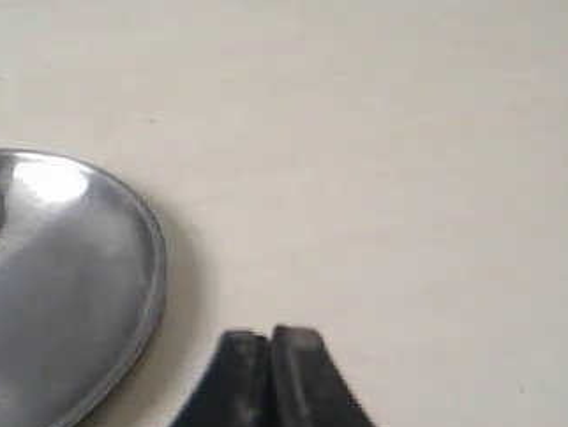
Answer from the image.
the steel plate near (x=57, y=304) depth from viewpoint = 368 mm
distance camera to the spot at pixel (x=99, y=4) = 592 mm
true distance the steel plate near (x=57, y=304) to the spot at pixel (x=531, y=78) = 295 mm
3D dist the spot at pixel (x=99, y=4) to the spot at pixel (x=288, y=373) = 532 mm
